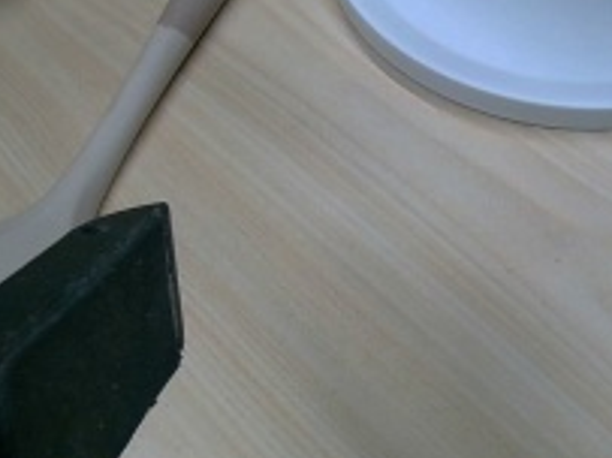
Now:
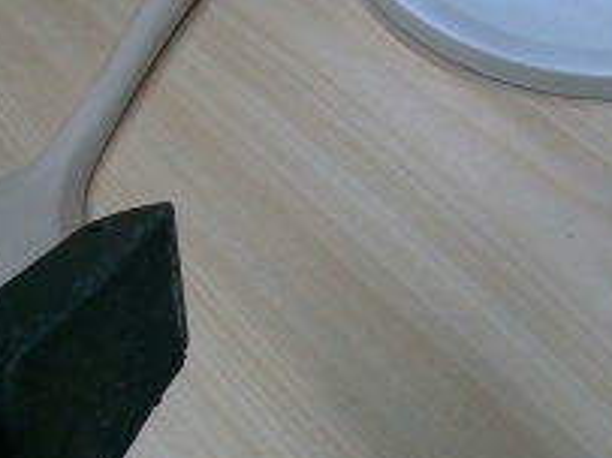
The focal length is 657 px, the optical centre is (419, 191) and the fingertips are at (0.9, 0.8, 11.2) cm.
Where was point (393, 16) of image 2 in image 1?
[385, 54]
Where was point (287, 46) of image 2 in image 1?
[285, 85]
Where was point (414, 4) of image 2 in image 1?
[404, 43]
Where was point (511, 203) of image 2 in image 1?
[500, 230]
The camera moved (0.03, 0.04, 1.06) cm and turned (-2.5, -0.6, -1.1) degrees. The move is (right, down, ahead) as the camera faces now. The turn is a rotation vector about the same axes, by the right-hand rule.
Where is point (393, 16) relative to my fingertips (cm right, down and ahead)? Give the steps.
Match in image 1: (385, 54)
Lens distortion: small
Corrected for the turn = (385, 54) rotated by (2.5, 0.6, 1.1) degrees = (395, 23)
Parallax in y = 23 - 16 = 7 px, too small to triangulate
Depth ≈ 23.9 cm
Right of the camera = (x - centre x) * depth / focal length = (393 - 419) * 23.9 / 657 = -0.9 cm
Down from the camera = (y - centre y) * depth / focal length = (16 - 191) * 23.9 / 657 = -6.4 cm
From the fingertips = (right, down, depth) - fingertips = (-0.9, -6.4, 23.9) - (0.9, 0.8, 11.2) = (-1.8, -7.2, 12.7) cm
Between the fingers? no
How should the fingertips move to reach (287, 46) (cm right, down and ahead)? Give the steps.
Match in image 1: (285, 85)
Lens distortion: small
Corrected for the turn = (285, 85) rotated by (2.5, 0.6, 1.1) degrees = (293, 53)
Parallax in y = 53 - 46 = 7 px, too small to triangulate
Depth ≈ 24.0 cm
Right of the camera = (x - centre x) * depth / focal length = (287 - 419) * 24.0 / 657 = -4.8 cm
Down from the camera = (y - centre y) * depth / focal length = (46 - 191) * 24.0 / 657 = -5.3 cm
From the fingertips = (right, down, depth) - fingertips = (-4.8, -5.3, 24.0) - (0.9, 0.8, 11.2) = (-5.7, -6.1, 12.8) cm
Between the fingers? no
